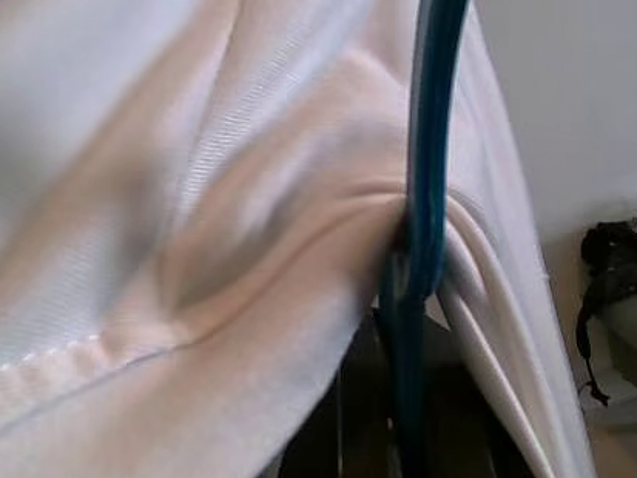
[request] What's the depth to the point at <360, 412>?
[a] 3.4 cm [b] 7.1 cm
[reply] b
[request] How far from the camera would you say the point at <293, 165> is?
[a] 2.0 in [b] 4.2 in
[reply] b
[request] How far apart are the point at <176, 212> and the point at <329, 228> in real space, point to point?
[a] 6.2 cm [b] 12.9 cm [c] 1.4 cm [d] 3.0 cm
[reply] d
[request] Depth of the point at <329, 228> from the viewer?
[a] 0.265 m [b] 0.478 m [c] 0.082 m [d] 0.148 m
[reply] c
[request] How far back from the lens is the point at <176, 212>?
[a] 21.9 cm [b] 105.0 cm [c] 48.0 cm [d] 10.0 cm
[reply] d
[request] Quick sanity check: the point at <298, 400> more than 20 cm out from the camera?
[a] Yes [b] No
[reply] b
